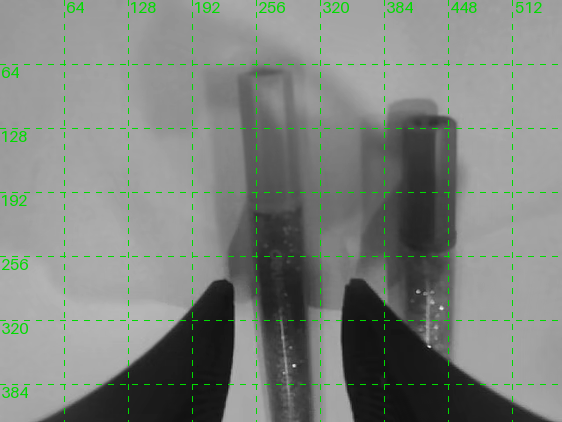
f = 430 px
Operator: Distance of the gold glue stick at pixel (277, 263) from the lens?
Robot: approximately 110 millimeters
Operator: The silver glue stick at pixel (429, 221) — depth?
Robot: approximately 107 millimeters
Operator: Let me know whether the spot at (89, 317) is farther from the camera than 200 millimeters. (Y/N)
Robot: N
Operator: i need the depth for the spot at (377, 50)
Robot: approximately 101 millimeters
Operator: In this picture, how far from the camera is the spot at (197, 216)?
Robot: approximately 117 millimeters
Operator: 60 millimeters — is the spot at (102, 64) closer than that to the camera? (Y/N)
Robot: N
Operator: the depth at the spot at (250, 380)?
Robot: approximately 141 millimeters
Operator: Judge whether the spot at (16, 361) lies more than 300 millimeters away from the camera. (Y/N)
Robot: N
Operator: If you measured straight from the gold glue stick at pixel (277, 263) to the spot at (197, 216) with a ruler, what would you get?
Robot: approximately 26 millimeters
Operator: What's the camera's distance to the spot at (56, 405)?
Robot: approximately 144 millimeters
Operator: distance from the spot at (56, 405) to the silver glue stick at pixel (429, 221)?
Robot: approximately 133 millimeters
